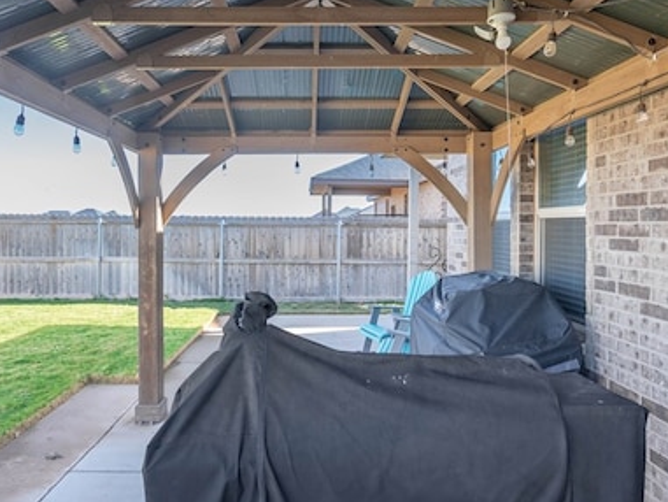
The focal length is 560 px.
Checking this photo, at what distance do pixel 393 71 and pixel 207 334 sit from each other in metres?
5.56

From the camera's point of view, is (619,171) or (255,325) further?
(619,171)

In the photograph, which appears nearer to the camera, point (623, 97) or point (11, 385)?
point (623, 97)

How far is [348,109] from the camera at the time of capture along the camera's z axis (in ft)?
18.3

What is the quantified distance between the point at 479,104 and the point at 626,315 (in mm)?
2429

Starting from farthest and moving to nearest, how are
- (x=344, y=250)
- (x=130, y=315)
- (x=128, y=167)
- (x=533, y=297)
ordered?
(x=344, y=250) > (x=130, y=315) > (x=128, y=167) > (x=533, y=297)

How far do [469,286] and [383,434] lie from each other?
288cm

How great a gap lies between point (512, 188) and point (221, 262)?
7.51 metres

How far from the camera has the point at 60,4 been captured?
8.96 ft

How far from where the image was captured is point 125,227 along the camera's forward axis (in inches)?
456

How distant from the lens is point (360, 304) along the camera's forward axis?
11.7 meters

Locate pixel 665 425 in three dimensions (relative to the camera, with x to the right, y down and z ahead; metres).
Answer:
(1.78, 0.93, 3.18)

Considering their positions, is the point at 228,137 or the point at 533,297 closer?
the point at 533,297

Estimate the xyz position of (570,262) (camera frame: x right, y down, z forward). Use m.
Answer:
(1.88, 0.08, 4.61)

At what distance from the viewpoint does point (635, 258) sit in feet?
11.5

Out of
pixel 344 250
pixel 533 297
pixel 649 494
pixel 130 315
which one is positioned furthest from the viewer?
pixel 344 250

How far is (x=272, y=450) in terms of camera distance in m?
1.34

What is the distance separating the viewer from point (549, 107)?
4284mm

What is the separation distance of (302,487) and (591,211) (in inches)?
133

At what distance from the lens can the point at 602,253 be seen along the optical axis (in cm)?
387

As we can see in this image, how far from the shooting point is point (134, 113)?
511 centimetres

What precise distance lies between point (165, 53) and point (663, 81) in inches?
119

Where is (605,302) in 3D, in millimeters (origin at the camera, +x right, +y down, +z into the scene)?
(1783, 333, 3832)
